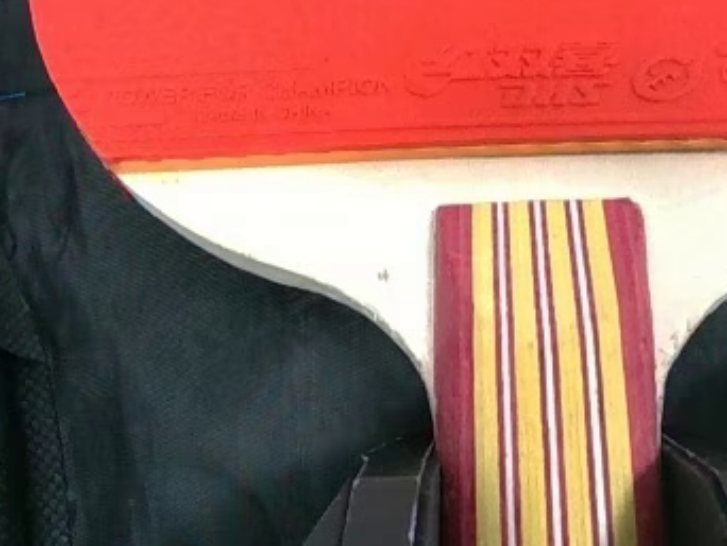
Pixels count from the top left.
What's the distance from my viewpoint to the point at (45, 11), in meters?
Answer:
0.120 m
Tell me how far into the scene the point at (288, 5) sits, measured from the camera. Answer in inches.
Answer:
4.6 in
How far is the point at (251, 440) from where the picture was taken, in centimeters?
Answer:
11.2 cm
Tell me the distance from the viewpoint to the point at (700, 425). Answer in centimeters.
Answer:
10.6 cm
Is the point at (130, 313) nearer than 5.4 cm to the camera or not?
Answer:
no
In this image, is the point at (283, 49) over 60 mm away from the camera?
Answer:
yes
